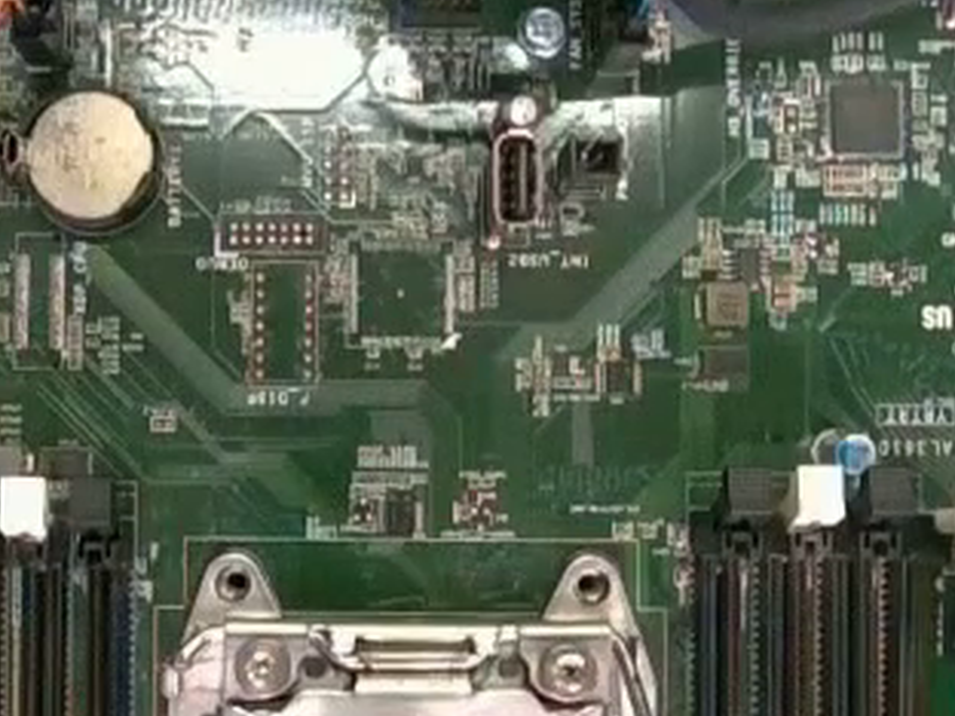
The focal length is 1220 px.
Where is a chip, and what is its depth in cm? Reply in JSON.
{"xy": [864, 105], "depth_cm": 19.3}
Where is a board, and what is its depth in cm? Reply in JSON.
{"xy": [904, 261], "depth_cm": 19.2}
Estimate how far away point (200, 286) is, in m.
0.192
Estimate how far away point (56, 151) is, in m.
0.187
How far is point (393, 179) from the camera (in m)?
0.192
